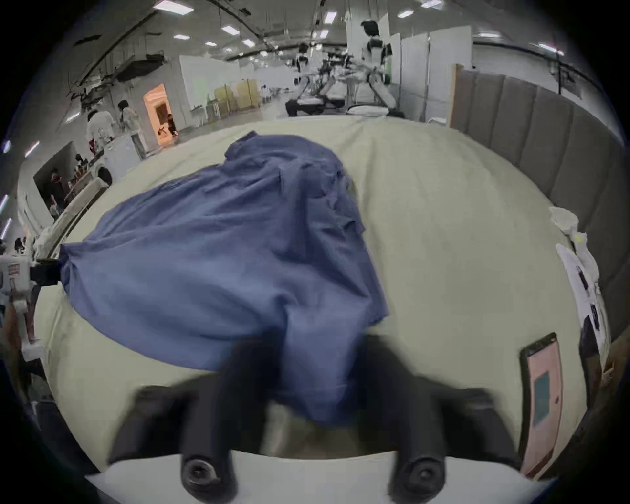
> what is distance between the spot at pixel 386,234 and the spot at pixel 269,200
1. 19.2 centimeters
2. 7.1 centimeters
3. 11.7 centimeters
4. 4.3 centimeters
3.
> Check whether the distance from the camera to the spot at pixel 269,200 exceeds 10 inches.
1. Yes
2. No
2.
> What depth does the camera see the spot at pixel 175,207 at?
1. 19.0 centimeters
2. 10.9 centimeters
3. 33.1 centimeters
1.
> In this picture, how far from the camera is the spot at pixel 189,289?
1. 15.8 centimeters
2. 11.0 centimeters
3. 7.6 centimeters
2.
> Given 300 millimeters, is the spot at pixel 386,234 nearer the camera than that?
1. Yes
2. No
1.
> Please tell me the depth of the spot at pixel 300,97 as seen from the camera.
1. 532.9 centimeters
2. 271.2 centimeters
2.
